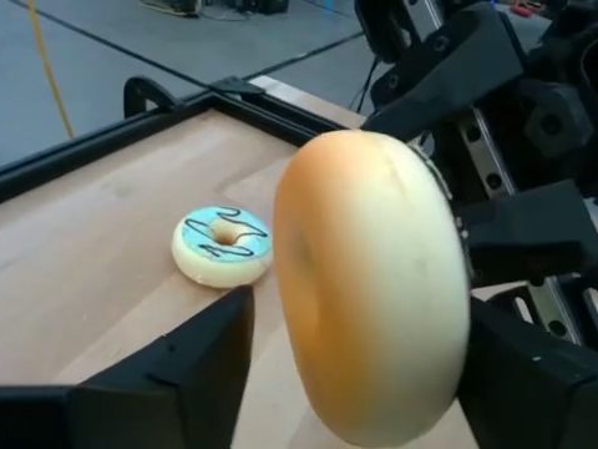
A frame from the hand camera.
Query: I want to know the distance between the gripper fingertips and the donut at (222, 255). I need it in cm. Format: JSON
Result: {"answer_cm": 21.0}
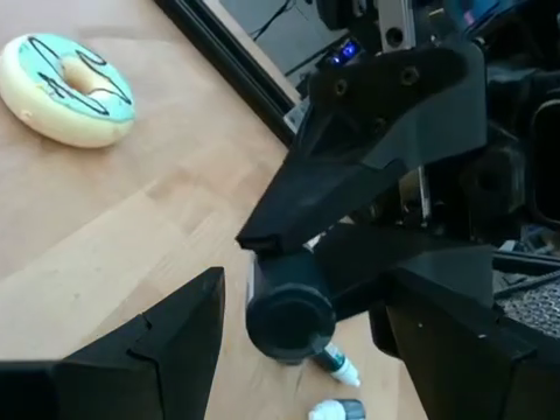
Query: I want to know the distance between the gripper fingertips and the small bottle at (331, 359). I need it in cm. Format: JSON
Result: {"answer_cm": 19.5}
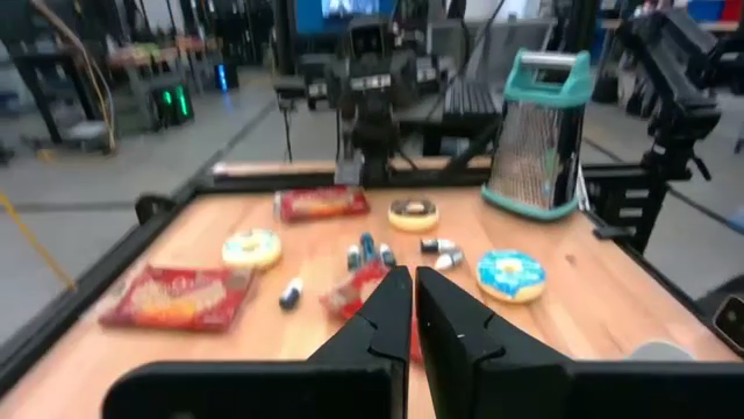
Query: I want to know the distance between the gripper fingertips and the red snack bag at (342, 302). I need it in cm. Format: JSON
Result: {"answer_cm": 34.6}
